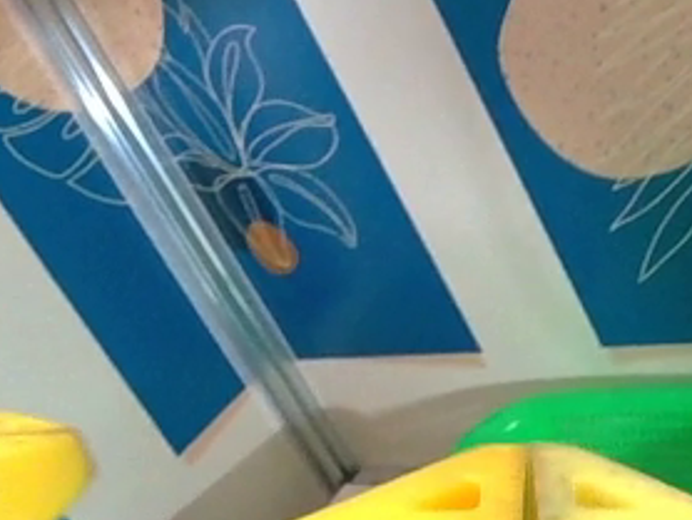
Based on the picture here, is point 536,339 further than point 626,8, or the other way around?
point 536,339

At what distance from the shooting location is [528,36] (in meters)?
0.637

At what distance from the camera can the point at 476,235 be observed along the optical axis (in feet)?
2.564

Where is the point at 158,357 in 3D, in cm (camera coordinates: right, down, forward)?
(-17.3, 8.9, 98.5)

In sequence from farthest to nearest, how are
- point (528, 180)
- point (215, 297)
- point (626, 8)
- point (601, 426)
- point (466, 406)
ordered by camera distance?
point (215, 297), point (466, 406), point (601, 426), point (528, 180), point (626, 8)

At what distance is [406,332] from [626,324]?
233 mm

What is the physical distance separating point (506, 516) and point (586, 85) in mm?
590

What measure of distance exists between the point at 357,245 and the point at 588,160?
268 mm

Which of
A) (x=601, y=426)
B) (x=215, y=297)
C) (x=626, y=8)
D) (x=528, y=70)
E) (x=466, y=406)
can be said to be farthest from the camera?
(x=215, y=297)

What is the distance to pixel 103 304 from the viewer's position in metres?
0.952

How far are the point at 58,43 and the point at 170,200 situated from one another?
176 mm

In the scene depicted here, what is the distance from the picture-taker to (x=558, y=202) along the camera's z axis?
70.8 centimetres

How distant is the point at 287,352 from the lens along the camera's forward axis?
3.429ft

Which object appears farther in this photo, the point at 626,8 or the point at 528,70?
the point at 528,70

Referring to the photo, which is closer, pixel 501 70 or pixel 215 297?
pixel 501 70

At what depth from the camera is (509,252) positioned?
77.1 cm

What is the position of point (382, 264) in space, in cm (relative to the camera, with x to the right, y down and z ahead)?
(3.4, 0.3, 87.5)

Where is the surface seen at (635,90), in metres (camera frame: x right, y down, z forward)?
(0.188, -0.109, 0.611)

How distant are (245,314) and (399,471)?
22.7cm

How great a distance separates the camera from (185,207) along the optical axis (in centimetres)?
98.1

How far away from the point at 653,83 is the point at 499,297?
26.2 centimetres

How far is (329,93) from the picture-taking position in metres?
0.787

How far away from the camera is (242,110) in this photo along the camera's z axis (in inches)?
34.04
